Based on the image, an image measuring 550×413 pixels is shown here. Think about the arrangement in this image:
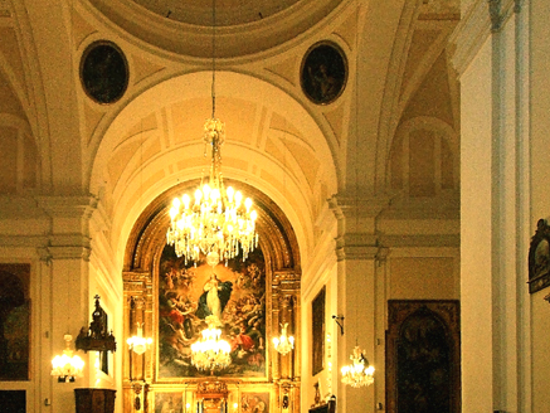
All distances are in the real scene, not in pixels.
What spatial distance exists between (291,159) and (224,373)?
9.25 meters

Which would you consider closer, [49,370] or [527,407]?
[527,407]

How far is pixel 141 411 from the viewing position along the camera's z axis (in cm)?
3045

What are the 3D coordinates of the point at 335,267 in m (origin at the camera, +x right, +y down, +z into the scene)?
(1.17, 1.19, 20.76)

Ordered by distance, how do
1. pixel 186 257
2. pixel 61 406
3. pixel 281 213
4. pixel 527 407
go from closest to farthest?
pixel 527 407 → pixel 186 257 → pixel 61 406 → pixel 281 213

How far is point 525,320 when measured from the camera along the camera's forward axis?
27.8 ft

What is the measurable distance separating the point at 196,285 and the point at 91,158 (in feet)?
44.0

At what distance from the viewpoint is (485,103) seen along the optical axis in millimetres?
9503

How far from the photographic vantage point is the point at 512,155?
881cm

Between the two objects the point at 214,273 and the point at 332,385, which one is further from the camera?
the point at 214,273

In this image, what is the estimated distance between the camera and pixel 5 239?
19.3 m

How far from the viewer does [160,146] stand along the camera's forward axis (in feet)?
80.5

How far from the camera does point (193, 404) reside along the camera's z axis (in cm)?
3098

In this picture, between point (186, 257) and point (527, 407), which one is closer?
point (527, 407)

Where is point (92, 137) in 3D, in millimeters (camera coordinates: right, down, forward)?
(-3329, -1252, 19187)

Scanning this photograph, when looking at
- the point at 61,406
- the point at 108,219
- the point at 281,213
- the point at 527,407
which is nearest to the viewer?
the point at 527,407

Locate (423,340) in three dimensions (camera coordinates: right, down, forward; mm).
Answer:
(2705, 2448, 19570)

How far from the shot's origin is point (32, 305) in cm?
1919

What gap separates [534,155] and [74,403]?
499 inches

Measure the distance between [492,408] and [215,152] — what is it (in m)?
6.92

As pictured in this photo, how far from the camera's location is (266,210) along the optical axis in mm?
30965

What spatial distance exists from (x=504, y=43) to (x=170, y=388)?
77.1 ft

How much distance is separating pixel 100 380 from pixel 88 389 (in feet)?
11.5
